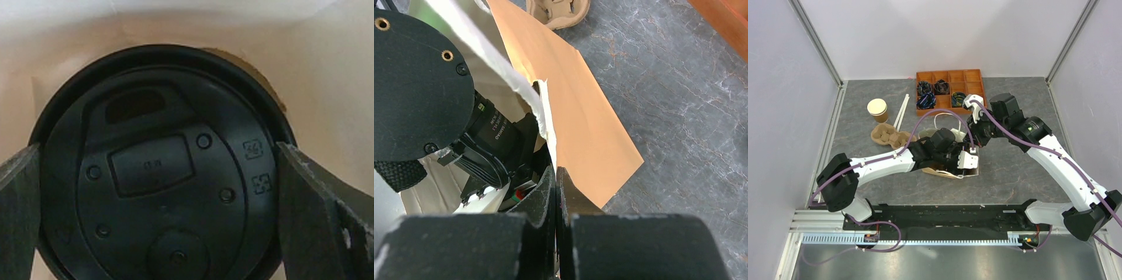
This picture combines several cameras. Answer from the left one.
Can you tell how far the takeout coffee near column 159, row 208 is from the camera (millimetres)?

That's 151mm.

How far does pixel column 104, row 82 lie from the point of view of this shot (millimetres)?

Estimated at 152mm.

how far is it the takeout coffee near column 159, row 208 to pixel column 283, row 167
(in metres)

approx 0.040m

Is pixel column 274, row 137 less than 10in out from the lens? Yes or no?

yes

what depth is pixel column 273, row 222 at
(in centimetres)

15.1cm or so.

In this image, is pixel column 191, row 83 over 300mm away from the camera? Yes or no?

no

